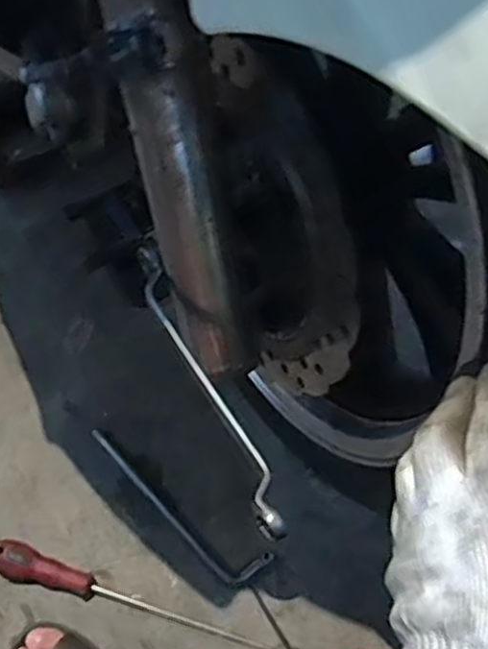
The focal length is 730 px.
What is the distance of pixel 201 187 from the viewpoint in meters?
0.402

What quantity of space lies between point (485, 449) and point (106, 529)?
1.918ft

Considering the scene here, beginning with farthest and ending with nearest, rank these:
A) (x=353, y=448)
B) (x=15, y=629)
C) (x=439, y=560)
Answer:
(x=15, y=629) > (x=353, y=448) > (x=439, y=560)

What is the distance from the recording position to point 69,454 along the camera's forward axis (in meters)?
0.840

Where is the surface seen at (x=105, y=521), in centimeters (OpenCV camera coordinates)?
(-15.6, 22.2, 80.1)

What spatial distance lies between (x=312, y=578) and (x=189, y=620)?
141 mm

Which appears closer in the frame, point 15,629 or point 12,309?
point 15,629

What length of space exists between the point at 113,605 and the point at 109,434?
0.197 meters

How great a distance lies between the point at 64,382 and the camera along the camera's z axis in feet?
2.929

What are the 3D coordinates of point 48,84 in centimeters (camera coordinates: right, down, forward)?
(-14.6, -17.8, 56.0)

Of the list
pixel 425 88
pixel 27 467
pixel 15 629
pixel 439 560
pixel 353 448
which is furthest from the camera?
pixel 27 467

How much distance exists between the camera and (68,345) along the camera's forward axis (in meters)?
0.921

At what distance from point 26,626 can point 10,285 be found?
434 mm

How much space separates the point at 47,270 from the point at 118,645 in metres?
0.489

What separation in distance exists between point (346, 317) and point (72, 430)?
531mm

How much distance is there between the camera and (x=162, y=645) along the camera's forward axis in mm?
734

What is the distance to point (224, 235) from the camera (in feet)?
1.366

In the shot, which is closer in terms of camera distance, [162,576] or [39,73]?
[39,73]

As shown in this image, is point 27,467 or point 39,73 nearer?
point 39,73

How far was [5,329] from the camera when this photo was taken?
0.921 metres

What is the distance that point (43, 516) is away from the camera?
0.804m

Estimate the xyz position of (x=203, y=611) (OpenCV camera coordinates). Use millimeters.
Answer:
(-43, 304, 751)

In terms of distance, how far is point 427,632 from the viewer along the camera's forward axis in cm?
29.1
